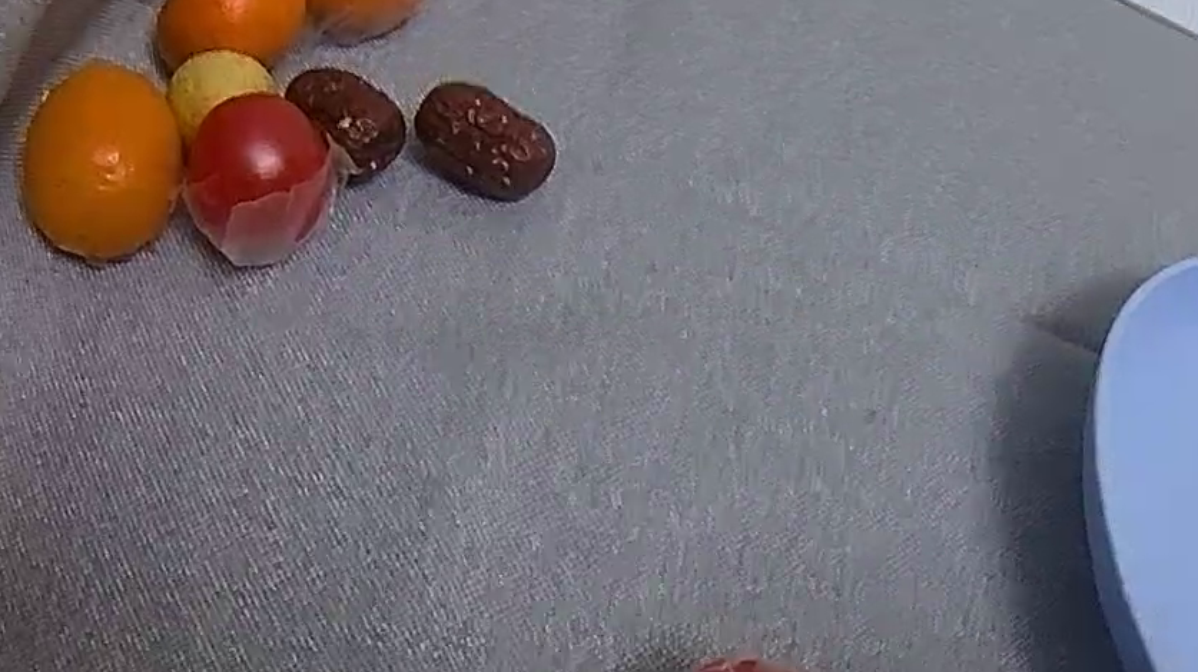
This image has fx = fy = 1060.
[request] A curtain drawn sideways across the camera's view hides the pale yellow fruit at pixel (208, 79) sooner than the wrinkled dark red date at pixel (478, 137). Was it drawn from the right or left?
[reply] left
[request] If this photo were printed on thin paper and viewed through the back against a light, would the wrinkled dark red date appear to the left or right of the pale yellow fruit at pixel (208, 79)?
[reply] left
